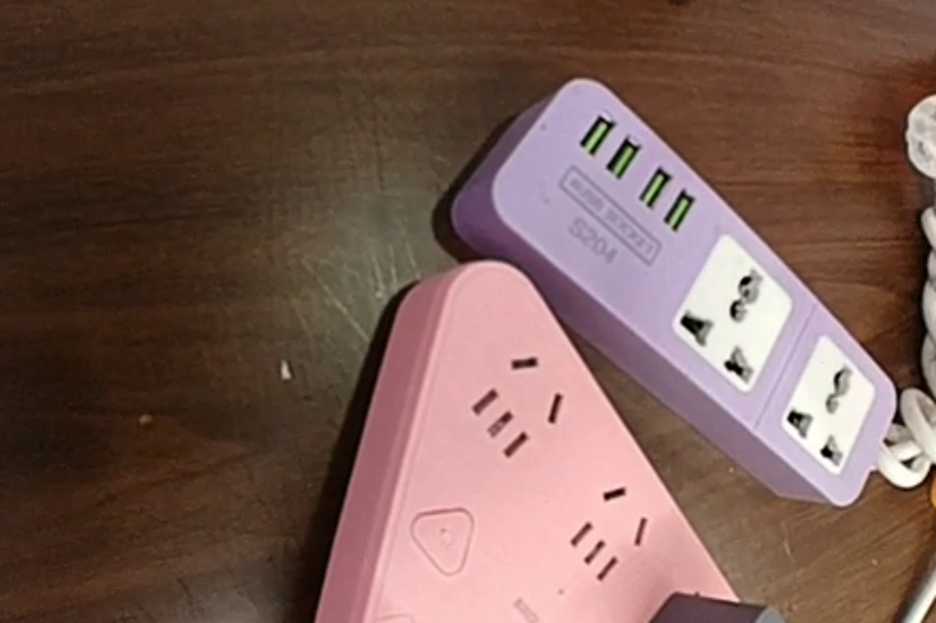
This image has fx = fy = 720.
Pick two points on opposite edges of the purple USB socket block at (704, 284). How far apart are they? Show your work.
Physical size ≈ 5.4 cm
Opposite edges: (632, 374), (750, 229)
Size in pixels = √((750 − 632)² + (374 − 229)²) = 187 px
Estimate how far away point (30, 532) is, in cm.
14.3
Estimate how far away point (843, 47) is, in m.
0.27
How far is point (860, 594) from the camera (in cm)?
25.7
